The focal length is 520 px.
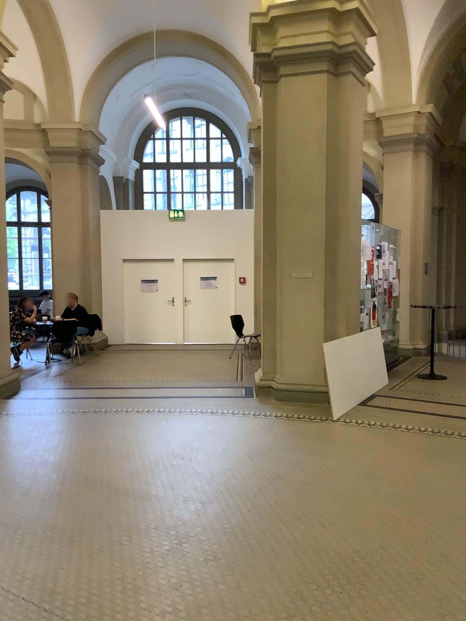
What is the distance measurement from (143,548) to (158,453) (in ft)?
5.10

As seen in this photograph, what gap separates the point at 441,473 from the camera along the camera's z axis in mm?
4035

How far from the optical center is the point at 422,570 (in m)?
2.70

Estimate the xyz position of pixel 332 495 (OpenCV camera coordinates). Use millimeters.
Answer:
(692, 1308, 3629)

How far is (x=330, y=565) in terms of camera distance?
2748mm

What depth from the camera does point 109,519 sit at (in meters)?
3.27

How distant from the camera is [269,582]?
260 cm

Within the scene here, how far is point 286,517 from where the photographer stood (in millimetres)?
3303

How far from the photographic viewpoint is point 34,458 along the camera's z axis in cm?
436

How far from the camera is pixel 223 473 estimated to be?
403 centimetres

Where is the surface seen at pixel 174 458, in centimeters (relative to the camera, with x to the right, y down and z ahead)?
(-50, 126, 435)

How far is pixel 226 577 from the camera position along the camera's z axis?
2.64 metres

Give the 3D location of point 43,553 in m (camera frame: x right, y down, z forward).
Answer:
(-1.06, 1.36, 2.87)

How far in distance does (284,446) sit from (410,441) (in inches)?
46.4
